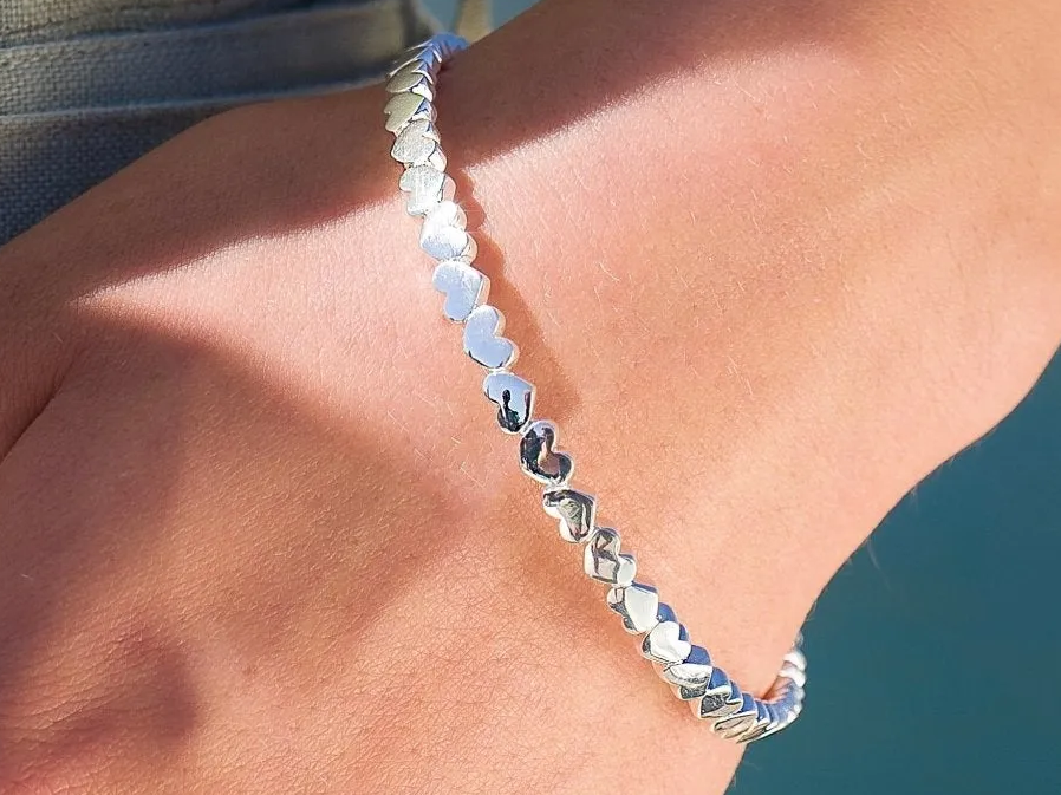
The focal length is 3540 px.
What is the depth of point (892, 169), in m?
0.300
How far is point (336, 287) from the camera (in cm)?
30.0
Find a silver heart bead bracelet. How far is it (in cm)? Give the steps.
Location: (539, 432)
Opposite edges: (389, 73), (733, 742)
Size in pixels = √((733 - 389)² + (742 - 73)²) = 752 px
Actual size ≈ 6.4 cm
Depth = focal length × actual size / size in pixels = 3540 × 6.4 / 752 = 30.1 cm
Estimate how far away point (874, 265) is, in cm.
30.1
